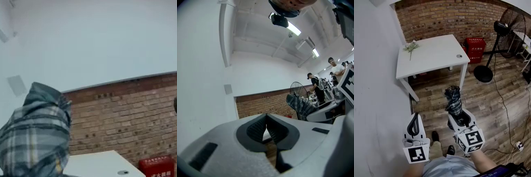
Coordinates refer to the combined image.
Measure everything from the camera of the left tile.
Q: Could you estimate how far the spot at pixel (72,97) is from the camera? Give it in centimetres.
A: ~145.6 cm
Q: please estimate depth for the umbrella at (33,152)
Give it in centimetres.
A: ~7.6 cm
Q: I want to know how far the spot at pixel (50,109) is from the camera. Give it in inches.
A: ~3.8 in
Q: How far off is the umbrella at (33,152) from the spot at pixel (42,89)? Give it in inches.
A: ~2.1 in
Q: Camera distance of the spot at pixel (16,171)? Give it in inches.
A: ~2.6 in
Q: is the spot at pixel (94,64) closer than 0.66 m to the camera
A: No
